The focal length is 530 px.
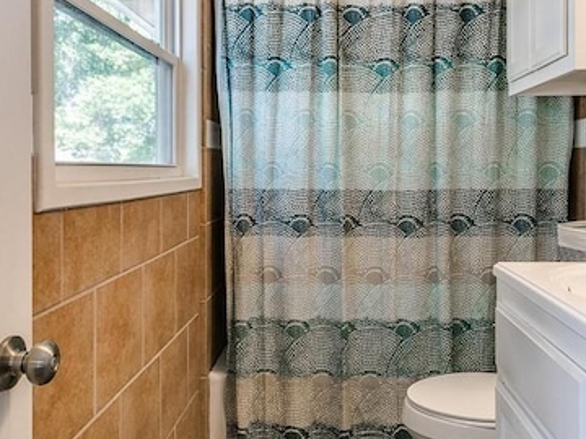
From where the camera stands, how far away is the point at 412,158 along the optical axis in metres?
2.10

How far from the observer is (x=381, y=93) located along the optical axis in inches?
82.2

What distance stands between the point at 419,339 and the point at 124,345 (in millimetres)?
1236

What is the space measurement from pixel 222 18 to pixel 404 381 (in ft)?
5.34

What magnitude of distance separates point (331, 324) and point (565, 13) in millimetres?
1391

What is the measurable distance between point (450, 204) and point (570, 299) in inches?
48.5

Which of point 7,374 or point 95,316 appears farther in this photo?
point 95,316

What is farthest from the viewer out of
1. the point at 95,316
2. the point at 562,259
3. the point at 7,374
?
the point at 562,259

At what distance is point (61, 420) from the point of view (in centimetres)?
107

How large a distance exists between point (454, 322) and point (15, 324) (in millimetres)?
1819

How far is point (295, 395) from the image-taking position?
218 cm

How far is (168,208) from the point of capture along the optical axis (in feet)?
5.52

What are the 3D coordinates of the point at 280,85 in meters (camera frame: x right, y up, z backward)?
(-0.05, 0.54, -2.09)

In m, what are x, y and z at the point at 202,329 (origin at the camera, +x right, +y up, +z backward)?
(-0.35, -0.43, -2.14)

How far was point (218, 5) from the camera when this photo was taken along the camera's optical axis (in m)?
2.07

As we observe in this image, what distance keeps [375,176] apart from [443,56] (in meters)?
0.55

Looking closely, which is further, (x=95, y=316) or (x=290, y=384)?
(x=290, y=384)

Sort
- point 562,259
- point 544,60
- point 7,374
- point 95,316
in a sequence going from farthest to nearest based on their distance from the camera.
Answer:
point 562,259 → point 544,60 → point 95,316 → point 7,374

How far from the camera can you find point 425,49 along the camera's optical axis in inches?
81.2

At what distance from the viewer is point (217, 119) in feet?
7.26

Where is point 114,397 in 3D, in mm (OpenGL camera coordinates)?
(-424, -423, -1325)

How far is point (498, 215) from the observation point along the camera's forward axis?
6.98ft

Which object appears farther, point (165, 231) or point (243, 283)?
point (243, 283)
